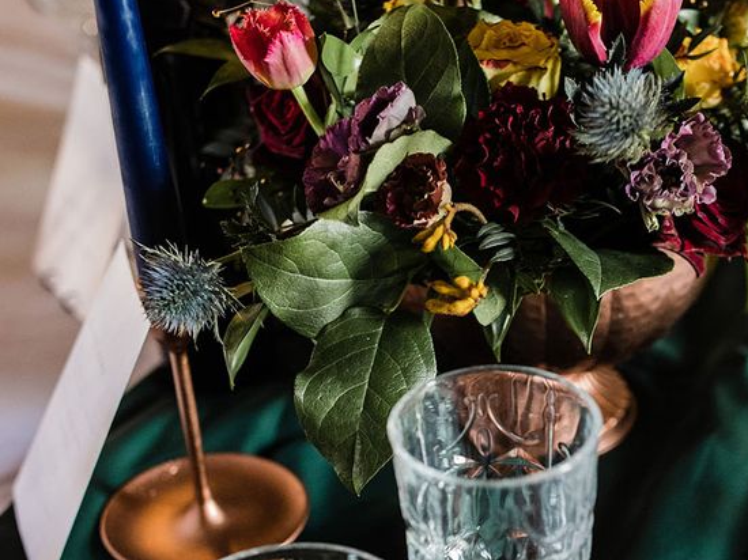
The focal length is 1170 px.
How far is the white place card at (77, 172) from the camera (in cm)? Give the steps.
Endpoints: (99, 63), (47, 290)
Actual size ~ 15.8 cm
Size in the image = sqrt((99 - 47)**2 + (290 - 63)**2) = 233 px
Distance = focal length * actual size / size in the image = 1170 * 15.8 / 233 = 79.3 cm
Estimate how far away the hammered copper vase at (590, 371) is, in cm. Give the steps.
Endpoints: (433, 322), (629, 431)
Actual size ~ 11.5 cm
Size in the image = sqrt((629 - 433)**2 + (431 - 322)**2) = 224 px
Distance = focal length * actual size / size in the image = 1170 * 11.5 / 224 = 60.1 cm
